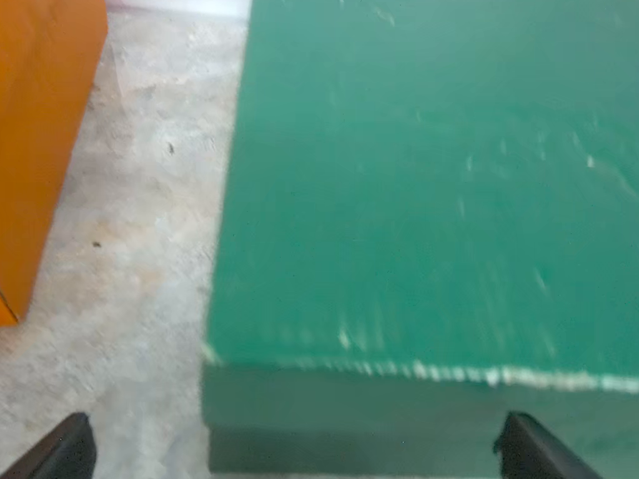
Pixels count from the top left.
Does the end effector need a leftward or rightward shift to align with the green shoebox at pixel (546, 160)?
Hmm, right.
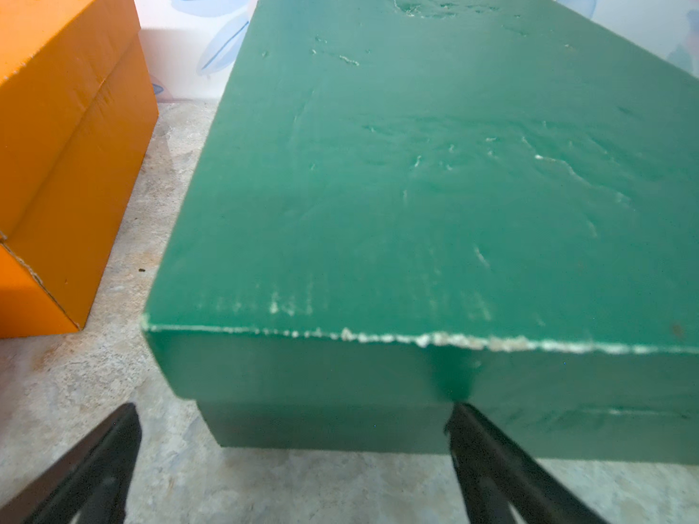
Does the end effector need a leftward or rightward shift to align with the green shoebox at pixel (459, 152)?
Hmm, right.
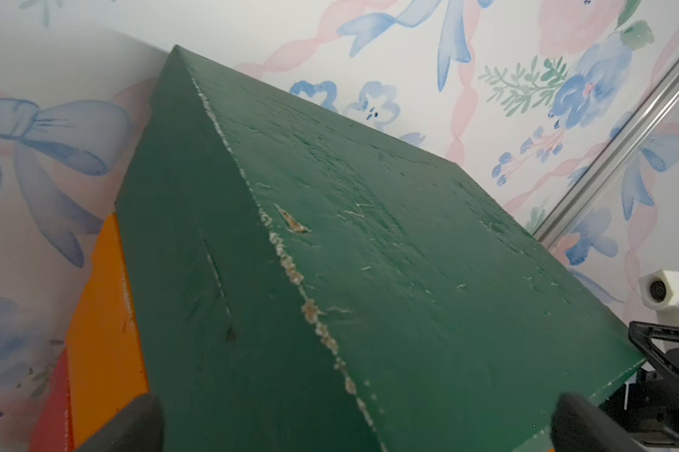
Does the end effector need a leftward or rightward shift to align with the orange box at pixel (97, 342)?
Hmm, left.
